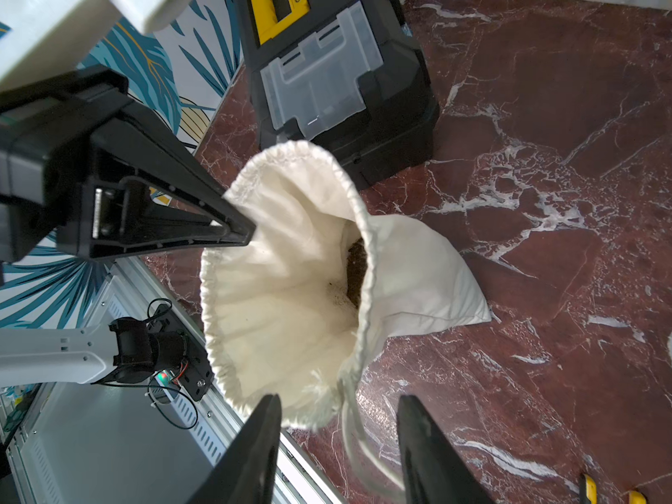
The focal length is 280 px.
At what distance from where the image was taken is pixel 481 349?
35.6 centimetres

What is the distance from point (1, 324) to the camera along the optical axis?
1.910 feet

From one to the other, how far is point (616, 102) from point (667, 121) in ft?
0.172

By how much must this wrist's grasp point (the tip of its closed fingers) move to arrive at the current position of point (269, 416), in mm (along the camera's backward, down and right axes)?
(11, -4, -21)

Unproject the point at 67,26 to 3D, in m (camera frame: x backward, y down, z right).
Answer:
(-0.098, -0.073, -0.094)

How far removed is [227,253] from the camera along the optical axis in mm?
172

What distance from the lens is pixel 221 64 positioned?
0.664m

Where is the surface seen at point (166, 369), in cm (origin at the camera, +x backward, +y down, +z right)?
(-52.0, 20.0, -30.8)

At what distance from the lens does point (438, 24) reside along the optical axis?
45.0 cm

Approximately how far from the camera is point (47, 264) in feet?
1.955

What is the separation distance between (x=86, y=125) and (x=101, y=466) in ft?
2.518

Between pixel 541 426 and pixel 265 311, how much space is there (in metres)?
0.342

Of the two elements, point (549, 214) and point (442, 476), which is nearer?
point (442, 476)

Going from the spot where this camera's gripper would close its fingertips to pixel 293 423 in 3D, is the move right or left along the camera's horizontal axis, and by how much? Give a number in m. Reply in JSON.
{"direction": "left", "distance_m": 0.019}

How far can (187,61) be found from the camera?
610 mm

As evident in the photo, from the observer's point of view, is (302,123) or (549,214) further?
(549,214)

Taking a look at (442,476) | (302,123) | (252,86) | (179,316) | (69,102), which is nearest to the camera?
(442,476)

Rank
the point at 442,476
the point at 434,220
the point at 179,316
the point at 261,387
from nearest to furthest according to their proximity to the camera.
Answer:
the point at 442,476 → the point at 261,387 → the point at 434,220 → the point at 179,316

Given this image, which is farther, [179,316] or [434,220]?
[179,316]

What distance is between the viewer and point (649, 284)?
30.2 cm

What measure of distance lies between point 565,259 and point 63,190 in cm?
44.1

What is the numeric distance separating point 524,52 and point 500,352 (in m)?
0.381

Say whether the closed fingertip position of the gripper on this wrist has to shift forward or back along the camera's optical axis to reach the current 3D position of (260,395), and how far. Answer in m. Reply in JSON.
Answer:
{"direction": "forward", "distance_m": 0.055}

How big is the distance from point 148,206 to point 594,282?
43.6 cm

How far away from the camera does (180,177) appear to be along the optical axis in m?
0.136

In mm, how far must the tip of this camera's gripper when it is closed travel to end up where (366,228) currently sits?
63

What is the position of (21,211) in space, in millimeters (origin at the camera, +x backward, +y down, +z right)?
(-111, -15, -123)
